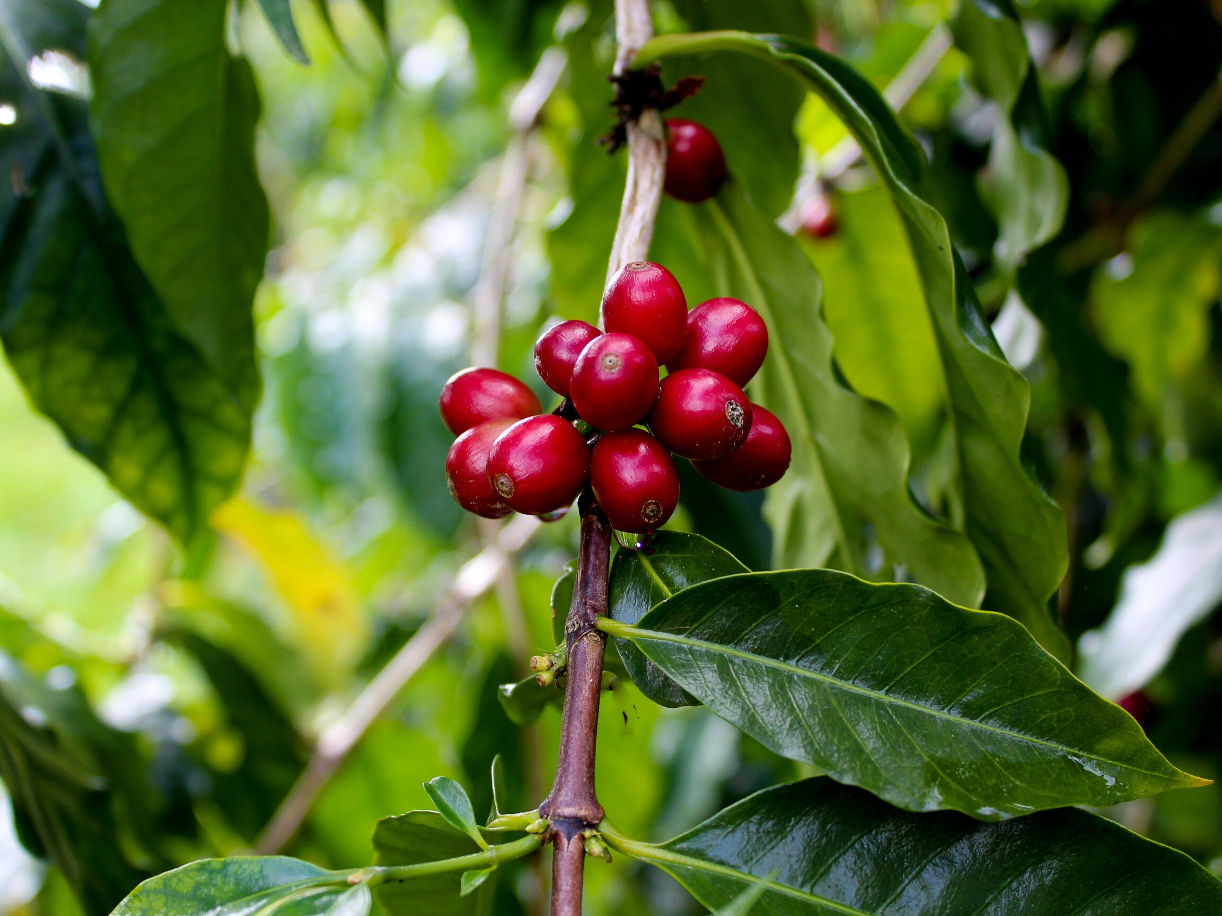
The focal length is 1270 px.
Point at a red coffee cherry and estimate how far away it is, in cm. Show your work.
Location: (538, 464)
Endpoints: (498, 493), (581, 434)
Span in the image = √((581 - 498)² + (493 - 434)²) = 102 px
True span ≈ 1.5 cm
Distance = focal length × true span / span in the image = 1270 × 1.5 / 102 = 18.7 cm
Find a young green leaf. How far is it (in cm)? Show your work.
Location: (960, 340)
Endpoints: (799, 42), (1068, 648)
Span in the image = √((1068 - 799)² + (648 - 42)²) = 663 px
True span ≈ 11.6 cm
Distance = focal length × true span / span in the image = 1270 × 11.6 / 663 = 22.2 cm
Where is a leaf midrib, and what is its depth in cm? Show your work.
Location: (863, 690)
Endpoints: (604, 627), (1166, 778)
Span in the image = √((1166 - 604)² + (778 - 627)²) = 582 px
True span ≈ 8.5 cm
Distance = focal length × true span / span in the image = 1270 × 8.5 / 582 = 18.5 cm
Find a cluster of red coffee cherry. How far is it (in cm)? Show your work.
Location: (615, 411)
Endpoints: (446, 462), (759, 367)
Span in the image = √((759 - 446)² + (462 - 367)²) = 327 px
True span ≈ 4.9 cm
Distance = focal length × true span / span in the image = 1270 × 4.9 / 327 = 19.0 cm
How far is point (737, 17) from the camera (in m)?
0.311
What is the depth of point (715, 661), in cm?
18.6
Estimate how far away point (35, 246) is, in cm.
29.7
